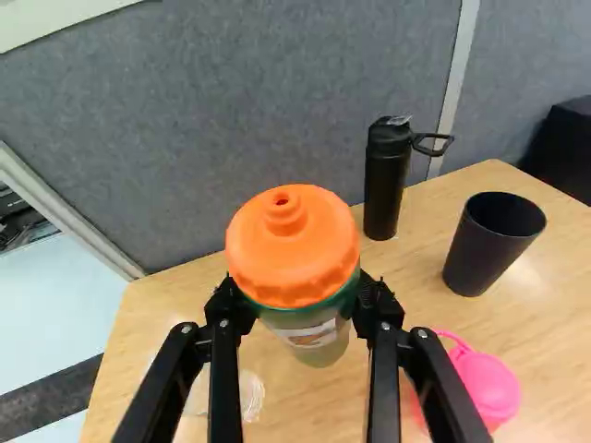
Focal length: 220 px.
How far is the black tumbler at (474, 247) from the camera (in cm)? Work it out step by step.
Physical span ~ 16.8 cm
Opposite edges: (444, 279), (522, 197)
Span in the image = sqrt((522 - 444)**2 + (279 - 197)**2) = 113 px
Distance = focal length * physical span / span in the image = 220 * 16.8 / 113 = 32.7 cm
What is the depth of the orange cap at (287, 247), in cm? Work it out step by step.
Physical span ~ 6.2 cm
Opposite edges: (228, 262), (357, 230)
Span in the image = sqrt((357 - 228)**2 + (262 - 230)**2) = 133 px
Distance = focal length * physical span / span in the image = 220 * 6.2 / 133 = 10.3 cm
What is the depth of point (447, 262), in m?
0.376
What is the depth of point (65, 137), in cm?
34.5
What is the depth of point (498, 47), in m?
0.451
